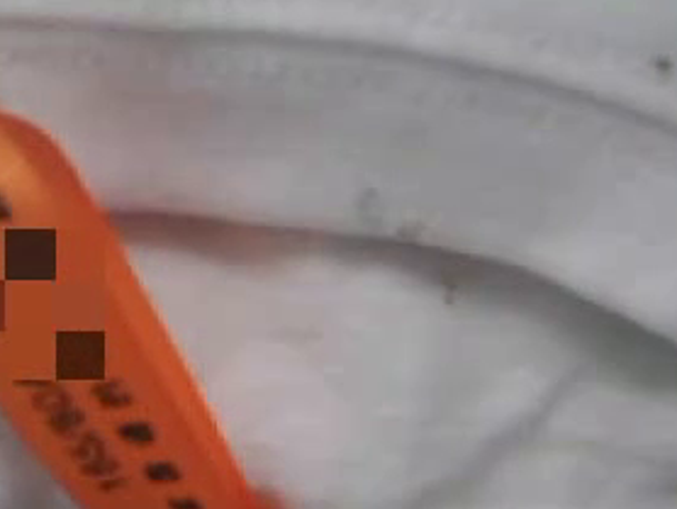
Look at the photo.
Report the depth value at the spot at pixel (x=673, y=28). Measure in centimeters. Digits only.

10.9

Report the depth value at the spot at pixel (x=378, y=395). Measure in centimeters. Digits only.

11.9

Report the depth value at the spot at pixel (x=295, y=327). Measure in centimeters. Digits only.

11.7

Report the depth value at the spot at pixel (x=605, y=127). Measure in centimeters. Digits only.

11.1

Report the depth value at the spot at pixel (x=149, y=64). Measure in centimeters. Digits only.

11.0

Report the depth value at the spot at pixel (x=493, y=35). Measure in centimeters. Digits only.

10.9

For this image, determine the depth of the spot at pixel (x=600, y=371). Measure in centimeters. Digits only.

11.9

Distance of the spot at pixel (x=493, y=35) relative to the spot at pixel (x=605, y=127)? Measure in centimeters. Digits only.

1.3

